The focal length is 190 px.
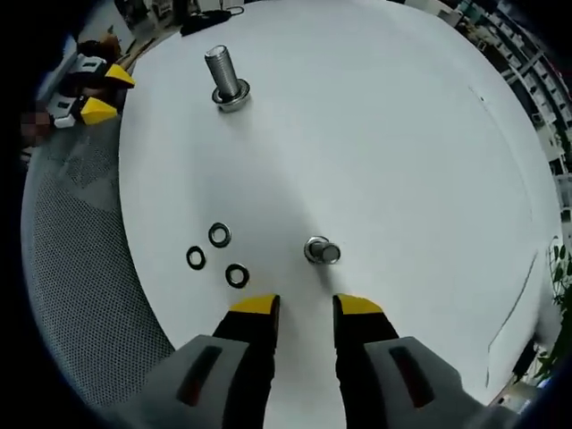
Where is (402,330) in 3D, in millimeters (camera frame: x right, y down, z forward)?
(92, 104, 126)

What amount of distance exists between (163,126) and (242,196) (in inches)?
5.46

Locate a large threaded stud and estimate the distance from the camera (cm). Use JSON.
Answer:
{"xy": [226, 79], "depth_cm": 12.1}

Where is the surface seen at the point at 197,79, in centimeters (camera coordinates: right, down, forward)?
(-12.8, -17.0, 16.6)

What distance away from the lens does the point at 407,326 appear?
0.13 meters

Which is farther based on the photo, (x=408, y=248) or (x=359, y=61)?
(x=359, y=61)

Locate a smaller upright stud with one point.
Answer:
(322,251)

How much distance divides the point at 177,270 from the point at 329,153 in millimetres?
163

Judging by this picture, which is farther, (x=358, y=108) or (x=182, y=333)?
(x=358, y=108)

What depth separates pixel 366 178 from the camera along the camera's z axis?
0.478ft

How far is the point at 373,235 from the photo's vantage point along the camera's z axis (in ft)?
0.46

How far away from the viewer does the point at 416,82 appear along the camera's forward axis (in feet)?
0.56

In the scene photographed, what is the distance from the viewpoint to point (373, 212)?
14.2cm

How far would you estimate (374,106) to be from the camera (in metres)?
0.16

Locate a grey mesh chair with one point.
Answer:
[80, 296]

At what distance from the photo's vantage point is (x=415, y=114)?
159 millimetres

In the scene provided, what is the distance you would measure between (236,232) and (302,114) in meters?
0.12

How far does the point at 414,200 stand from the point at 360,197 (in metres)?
0.05

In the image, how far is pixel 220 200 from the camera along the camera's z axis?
0.465ft
